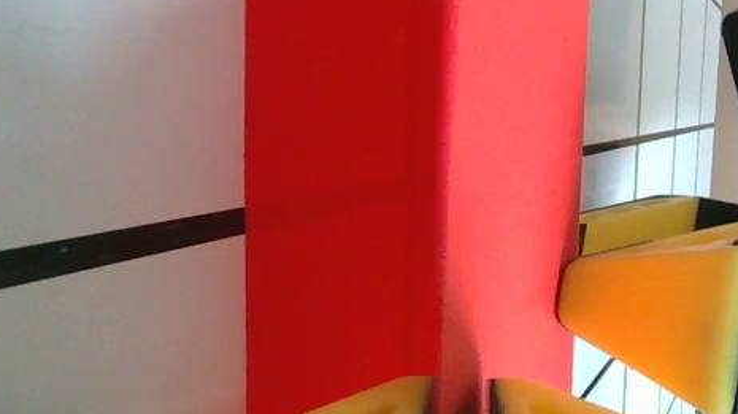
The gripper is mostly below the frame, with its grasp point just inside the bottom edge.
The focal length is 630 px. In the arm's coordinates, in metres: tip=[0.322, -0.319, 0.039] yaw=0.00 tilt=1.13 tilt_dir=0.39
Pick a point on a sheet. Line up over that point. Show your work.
Sheet: pixel (348, 110)
Where the gripper would land: (314, 368)
Offset right in the picture ≈ 0.008 m
Offset up in the picture ≈ 0.044 m
Picture right, in the arm's axes = (cos(yaw), sin(yaw)) = (cos(0.00), sin(0.00)) = (1.000, 0.000)
Picture up, in the arm's axes = (-sin(yaw), cos(yaw)) = (0.000, 1.000)
Move = offset right · picture right + offset up · picture up = 0.008 · (1.000, 0.000) + 0.044 · (0.000, 1.000) = (0.008, 0.044) m
New position = tip + move = (0.322, -0.319) + (0.008, 0.044) = (0.330, -0.275) m
Length of the move = √(0.008² + 0.044²) = 0.045 m
Lined up before the move (within 0.02 m)? 0.045 ≥ 0.02, so no
